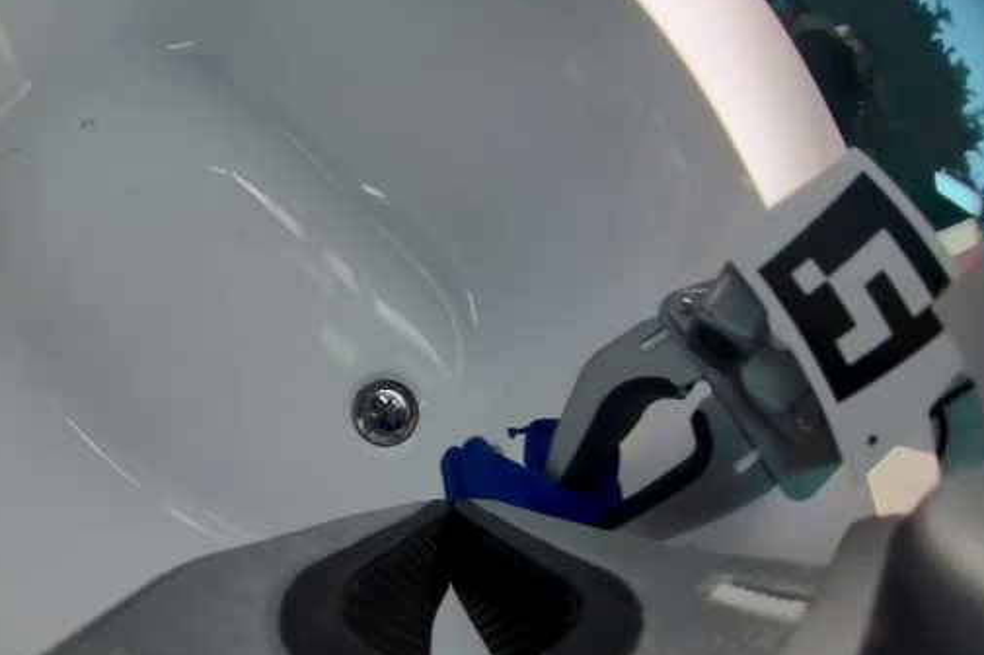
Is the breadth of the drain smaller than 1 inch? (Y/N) N
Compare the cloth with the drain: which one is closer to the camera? cloth
